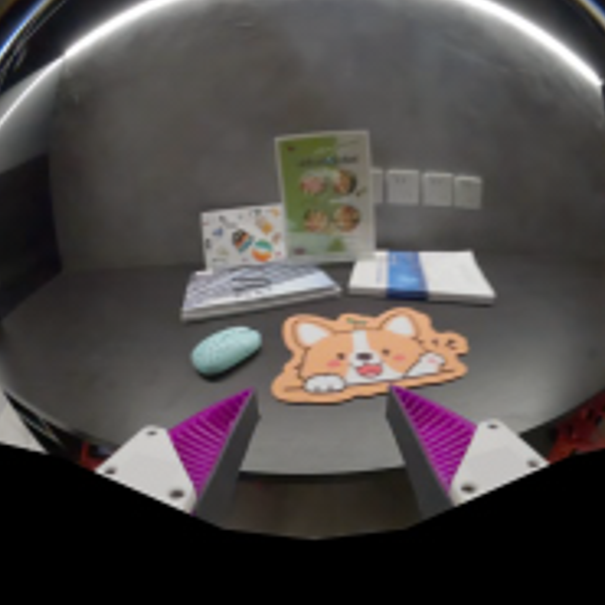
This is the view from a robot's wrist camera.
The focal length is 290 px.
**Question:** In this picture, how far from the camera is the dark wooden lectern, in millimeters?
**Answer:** I don't see any dark wooden lectern in this image.

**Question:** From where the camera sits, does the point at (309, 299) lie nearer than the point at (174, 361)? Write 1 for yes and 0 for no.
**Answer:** 0

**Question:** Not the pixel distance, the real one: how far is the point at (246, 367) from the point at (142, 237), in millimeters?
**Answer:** 624mm

